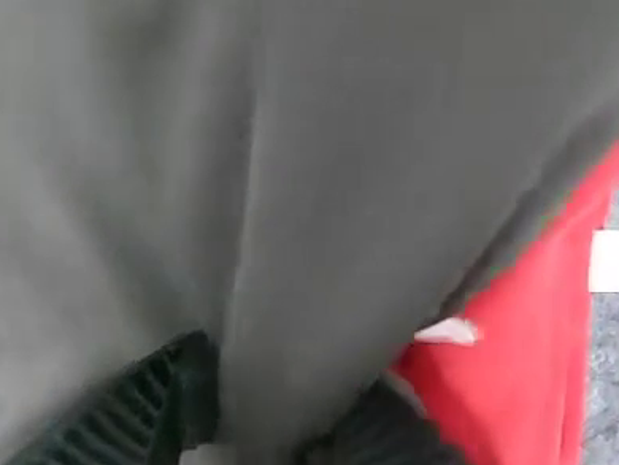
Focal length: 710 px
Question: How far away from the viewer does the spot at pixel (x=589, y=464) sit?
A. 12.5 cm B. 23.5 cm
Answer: B

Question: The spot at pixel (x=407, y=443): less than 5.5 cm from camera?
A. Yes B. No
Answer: B

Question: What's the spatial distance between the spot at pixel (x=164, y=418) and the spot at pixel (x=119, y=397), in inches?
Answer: 0.3 in.

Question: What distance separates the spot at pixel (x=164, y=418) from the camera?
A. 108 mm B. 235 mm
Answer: A

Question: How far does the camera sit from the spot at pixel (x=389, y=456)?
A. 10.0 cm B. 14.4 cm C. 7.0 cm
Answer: A

